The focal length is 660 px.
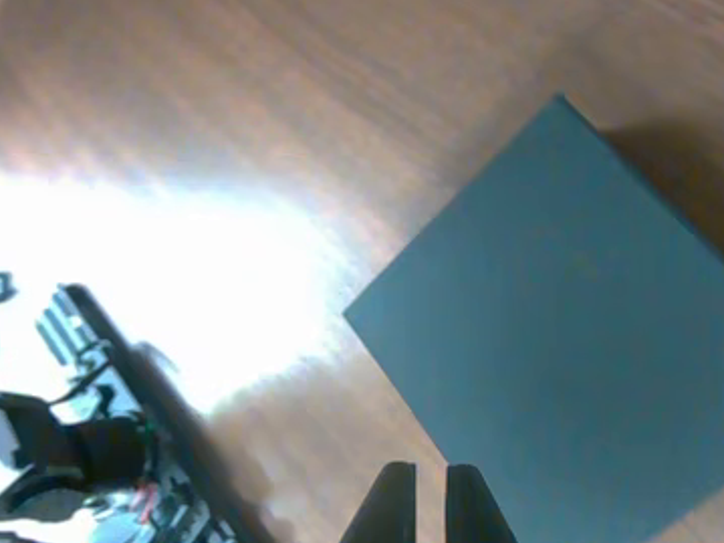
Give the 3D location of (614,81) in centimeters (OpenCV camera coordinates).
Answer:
(16.4, -12.4, 40.9)

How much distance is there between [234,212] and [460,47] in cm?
24.3

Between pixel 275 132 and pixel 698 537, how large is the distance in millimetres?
434

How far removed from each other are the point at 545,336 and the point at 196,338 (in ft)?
1.18

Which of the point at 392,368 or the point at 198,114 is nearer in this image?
the point at 392,368

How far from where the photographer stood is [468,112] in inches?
18.33

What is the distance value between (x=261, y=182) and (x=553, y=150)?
0.30 m

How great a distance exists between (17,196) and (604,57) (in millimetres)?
659

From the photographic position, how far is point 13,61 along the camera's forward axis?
805mm

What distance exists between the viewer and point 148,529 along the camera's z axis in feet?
1.91

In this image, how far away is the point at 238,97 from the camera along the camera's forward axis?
594 millimetres

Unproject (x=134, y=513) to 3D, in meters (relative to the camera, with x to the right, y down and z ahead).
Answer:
(-0.193, 0.207, 0.586)

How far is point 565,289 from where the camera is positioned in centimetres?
33.4

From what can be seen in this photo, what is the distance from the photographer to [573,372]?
328mm

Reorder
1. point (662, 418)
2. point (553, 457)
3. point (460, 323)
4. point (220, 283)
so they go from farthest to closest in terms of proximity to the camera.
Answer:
point (220, 283), point (460, 323), point (553, 457), point (662, 418)

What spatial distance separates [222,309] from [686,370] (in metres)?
0.40

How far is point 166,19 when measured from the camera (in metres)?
0.66

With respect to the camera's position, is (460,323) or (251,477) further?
(251,477)

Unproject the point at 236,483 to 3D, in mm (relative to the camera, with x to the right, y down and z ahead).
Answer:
(-102, 177, 564)

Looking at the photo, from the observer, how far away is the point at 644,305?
1.021ft

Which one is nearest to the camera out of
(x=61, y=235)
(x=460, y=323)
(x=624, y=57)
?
(x=460, y=323)

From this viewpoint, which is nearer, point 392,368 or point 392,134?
point 392,368

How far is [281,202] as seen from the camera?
55.8 centimetres
